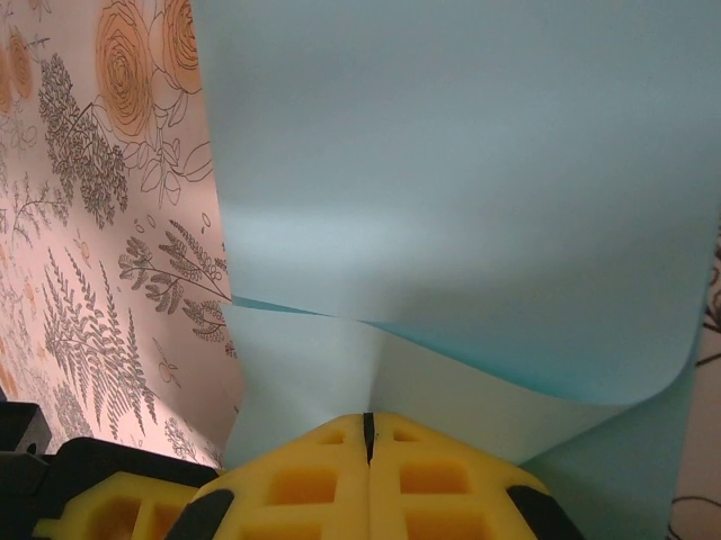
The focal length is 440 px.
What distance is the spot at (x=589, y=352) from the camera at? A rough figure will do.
6 cm
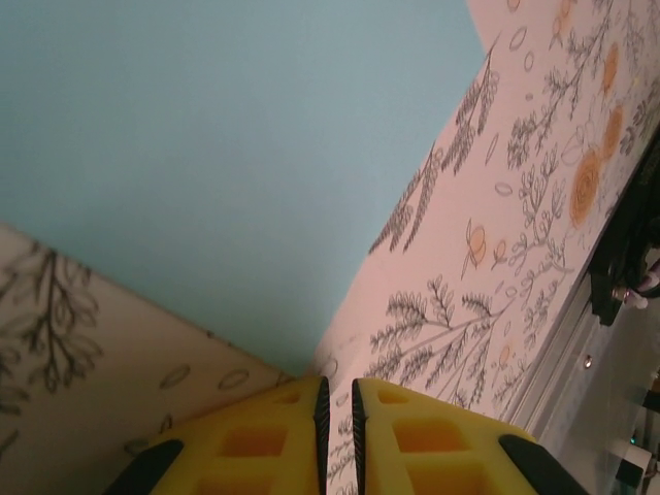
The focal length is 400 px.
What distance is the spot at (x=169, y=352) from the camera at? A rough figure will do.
7 cm
